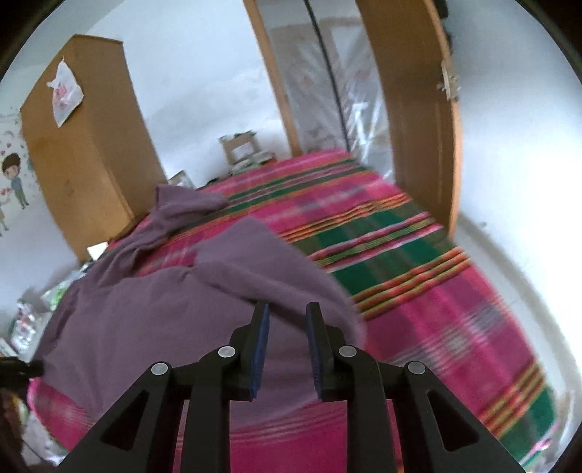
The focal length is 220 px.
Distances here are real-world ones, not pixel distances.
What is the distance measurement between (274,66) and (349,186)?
1.291 m

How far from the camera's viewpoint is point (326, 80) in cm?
136.3

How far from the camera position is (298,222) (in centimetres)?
32.2

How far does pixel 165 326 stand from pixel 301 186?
1.156 ft

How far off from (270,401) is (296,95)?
6.039ft

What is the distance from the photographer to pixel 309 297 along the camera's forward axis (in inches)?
6.47

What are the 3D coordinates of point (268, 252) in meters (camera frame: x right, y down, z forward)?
(-0.025, 0.003, 0.265)

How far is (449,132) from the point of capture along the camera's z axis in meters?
0.694

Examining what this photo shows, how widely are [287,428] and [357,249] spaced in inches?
7.51

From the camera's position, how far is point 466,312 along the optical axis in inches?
5.42

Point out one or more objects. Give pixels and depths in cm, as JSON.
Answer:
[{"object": "wooden door", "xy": [411, 120], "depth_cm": 106.4}]

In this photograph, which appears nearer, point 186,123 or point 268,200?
point 268,200

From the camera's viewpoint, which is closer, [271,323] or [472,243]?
[271,323]

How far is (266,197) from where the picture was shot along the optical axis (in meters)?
0.440

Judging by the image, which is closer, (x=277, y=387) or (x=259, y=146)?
(x=277, y=387)

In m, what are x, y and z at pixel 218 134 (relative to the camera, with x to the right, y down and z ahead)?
(-0.497, -0.793, 1.344)

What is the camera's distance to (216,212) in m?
0.449

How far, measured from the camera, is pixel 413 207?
0.278 meters
